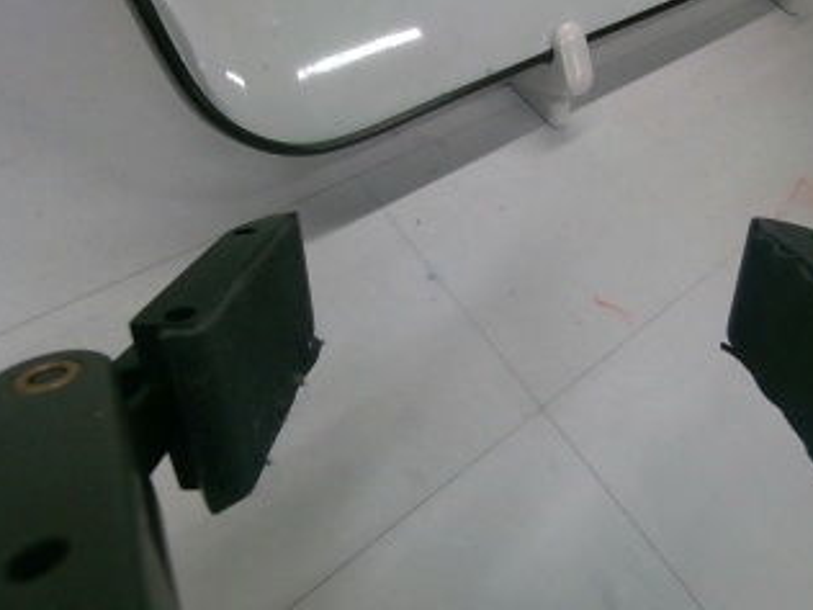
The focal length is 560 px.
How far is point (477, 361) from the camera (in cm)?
15.9
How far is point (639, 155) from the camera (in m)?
0.211
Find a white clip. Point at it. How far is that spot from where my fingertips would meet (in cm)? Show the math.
Where the fingertips would meet: pixel (513, 277), depth: about 10.8 cm
White clip: pixel (551, 83), depth: about 19.2 cm
Ahead = object depth - fingertip depth = 19.2 - 10.8 = 8.4 cm
Right of the fingertips: about 1.7 cm
Down from the fingertips: about -7.0 cm
Distance = sqrt(ahead^2 + right^2 + down^2) = sqrt(8.4^2 + 1.7^2 + (-7.0)^2) = 11.1 cm
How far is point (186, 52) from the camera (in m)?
0.123
